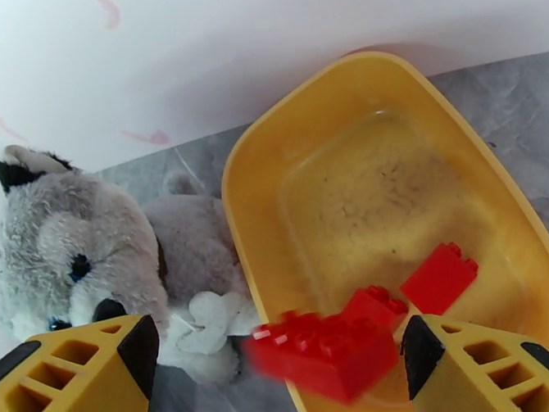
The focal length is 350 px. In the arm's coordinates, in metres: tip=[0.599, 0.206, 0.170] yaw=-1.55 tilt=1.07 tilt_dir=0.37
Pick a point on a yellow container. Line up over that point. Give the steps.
Yellow container: pixel (363, 172)
Spot straight below the gripper: (386, 329)
Offset right in the image ≈ -0.016 m
Offset up in the image ≈ 0.120 m
Image right, in the arm's axes = (cos(yaw), sin(yaw)) = (cos(-1.55), sin(-1.55)) = (0.021, -1.000)
Image up, in the arm's axes = (-sin(yaw), cos(yaw)) = (1.000, 0.021)
Move = offset right × image right + offset up × image up = -0.016 × (0.021, -1.000) + 0.120 × (1.000, 0.021) = (0.120, 0.019) m
New position = tip + move = (0.599, 0.206) + (0.120, 0.019) = (0.719, 0.225) m
Distance to move = √(0.120² + 0.019²) = 0.121 m
Lined up already (within 0.02 m)? 0.121 ≥ 0.02, so no
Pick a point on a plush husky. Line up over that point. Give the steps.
Plush husky: pixel (83, 255)
Spot straight below the gripper: (386, 329)
Offset right in the image ≈ -0.093 m
Offset up in the image ≈ 0.028 m
Image right, in the arm's axes = (cos(yaw), sin(yaw)) = (cos(-1.55), sin(-1.55)) = (0.021, -1.000)
Image up, in the arm's axes = (-sin(yaw), cos(yaw)) = (1.000, 0.021)
Move = offset right × image right + offset up × image up = -0.093 × (0.021, -1.000) + 0.028 × (1.000, 0.021) = (0.026, 0.094) m
New position = tip + move = (0.599, 0.206) + (0.026, 0.094) = (0.625, 0.300) m
Distance to move = √(0.026² + 0.094²) = 0.098 m
Lined up already (within 0.02 m)? 0.098 ≥ 0.02, so no
